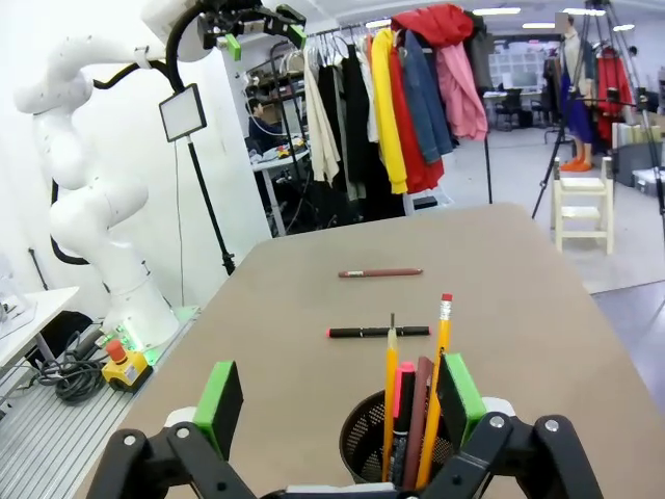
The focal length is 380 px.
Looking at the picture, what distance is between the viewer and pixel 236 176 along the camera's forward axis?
6.302 feet

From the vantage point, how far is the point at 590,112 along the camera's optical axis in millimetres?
3239

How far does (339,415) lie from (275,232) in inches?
114.29

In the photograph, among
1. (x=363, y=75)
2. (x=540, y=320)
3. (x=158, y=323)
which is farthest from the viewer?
(x=363, y=75)

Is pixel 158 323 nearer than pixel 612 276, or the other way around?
pixel 158 323

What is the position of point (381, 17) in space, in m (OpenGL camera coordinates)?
(0.825, 4.077, -5.402)

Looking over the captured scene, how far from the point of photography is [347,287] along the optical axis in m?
0.593

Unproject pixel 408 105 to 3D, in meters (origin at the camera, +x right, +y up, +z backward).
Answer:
(0.345, 0.698, -1.592)

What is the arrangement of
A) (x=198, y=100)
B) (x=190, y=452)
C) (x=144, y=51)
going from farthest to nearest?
1. (x=198, y=100)
2. (x=144, y=51)
3. (x=190, y=452)

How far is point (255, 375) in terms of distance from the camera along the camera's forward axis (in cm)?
44.7

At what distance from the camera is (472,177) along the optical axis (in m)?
3.755

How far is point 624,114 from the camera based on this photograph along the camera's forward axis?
3.033 m

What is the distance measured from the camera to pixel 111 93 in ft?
4.265

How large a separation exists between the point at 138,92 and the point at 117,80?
33.57 inches

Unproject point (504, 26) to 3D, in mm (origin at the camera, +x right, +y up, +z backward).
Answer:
(2795, 3793, -4859)

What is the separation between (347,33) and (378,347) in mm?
1752

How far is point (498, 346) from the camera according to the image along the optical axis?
387 millimetres

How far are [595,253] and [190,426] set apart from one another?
8.731 ft

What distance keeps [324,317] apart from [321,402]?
0.165 m

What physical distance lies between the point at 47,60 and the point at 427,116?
1.489 meters

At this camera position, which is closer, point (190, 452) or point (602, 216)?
point (190, 452)

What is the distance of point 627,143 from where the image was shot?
2.725 m

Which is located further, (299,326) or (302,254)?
(302,254)
